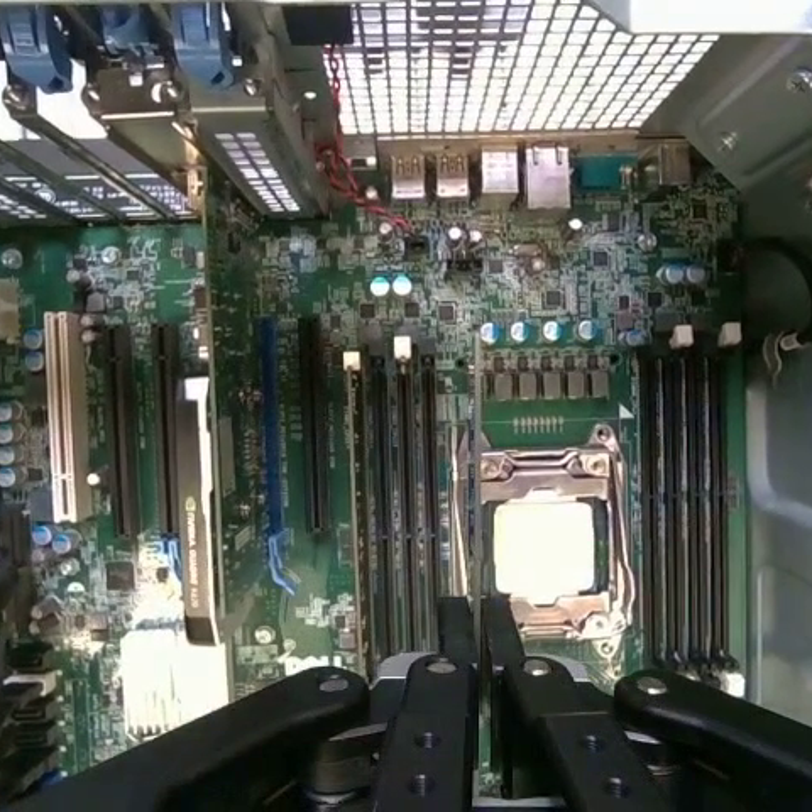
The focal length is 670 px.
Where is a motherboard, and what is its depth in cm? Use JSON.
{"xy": [320, 472], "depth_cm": 28.2}
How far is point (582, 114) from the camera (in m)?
0.23
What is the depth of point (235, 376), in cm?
23.6
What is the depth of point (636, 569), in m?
0.29
